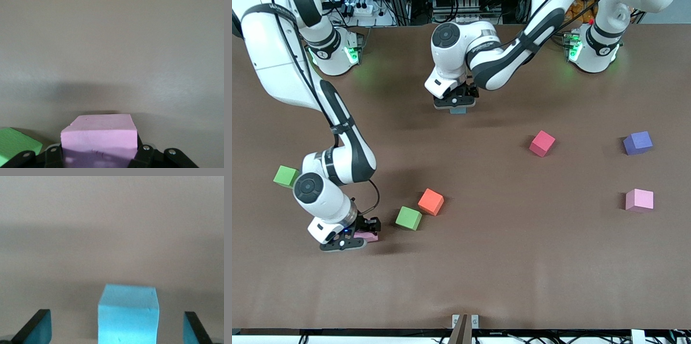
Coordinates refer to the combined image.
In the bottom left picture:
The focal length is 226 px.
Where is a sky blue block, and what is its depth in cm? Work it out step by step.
Location: (127, 324)
Edges: (97, 323), (158, 327)
Size in pixels = √((158 − 97)² + (327 − 323)²) = 61 px
Actual size ≈ 5.6 cm
Depth = focal length × actual size ÷ size in pixels = 226 × 5.6 ÷ 61 = 20.7 cm
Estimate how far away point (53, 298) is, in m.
0.273
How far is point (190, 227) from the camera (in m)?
0.244
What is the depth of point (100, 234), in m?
0.251
